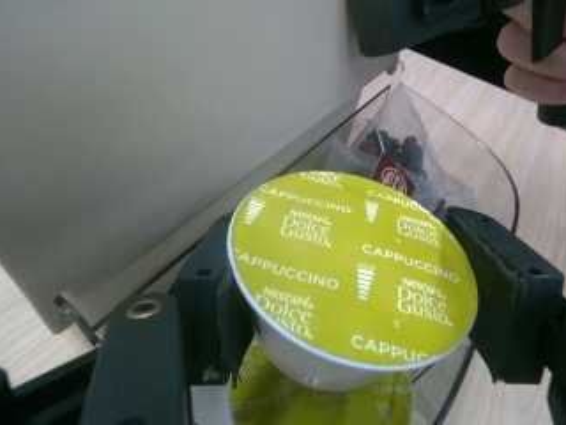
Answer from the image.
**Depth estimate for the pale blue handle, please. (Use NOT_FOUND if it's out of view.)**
NOT_FOUND

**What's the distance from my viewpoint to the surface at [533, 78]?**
about 17.3 cm

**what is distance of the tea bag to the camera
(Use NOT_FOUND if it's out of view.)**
about 15.3 cm

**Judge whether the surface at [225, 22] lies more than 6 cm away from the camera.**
yes

